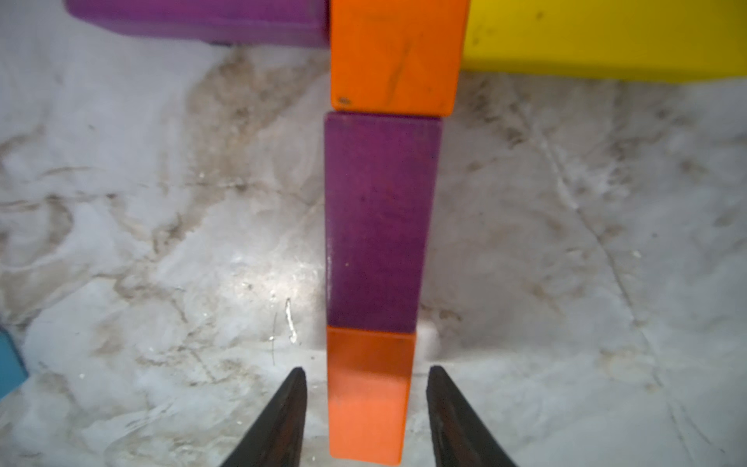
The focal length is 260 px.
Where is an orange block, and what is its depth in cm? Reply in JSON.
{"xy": [395, 41], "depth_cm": 5.6}
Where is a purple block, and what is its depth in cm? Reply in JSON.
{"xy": [379, 150], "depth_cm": 6.4}
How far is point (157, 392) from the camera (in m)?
0.122
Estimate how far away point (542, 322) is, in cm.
9.3
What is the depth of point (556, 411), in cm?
10.7
